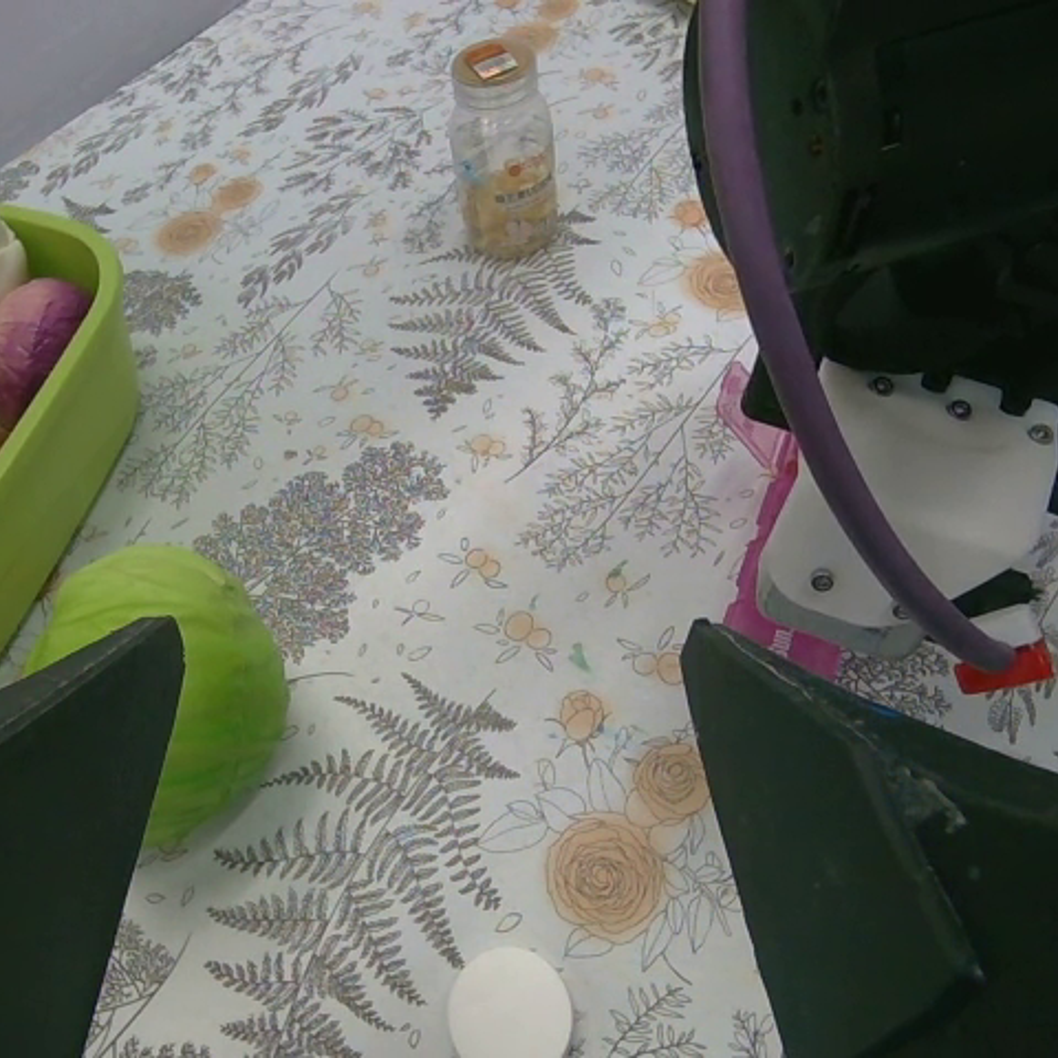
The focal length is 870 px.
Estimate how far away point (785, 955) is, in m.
0.107
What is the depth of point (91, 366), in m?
0.366
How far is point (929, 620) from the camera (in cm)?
16.2
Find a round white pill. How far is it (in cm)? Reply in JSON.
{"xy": [510, 1003], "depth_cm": 27.2}
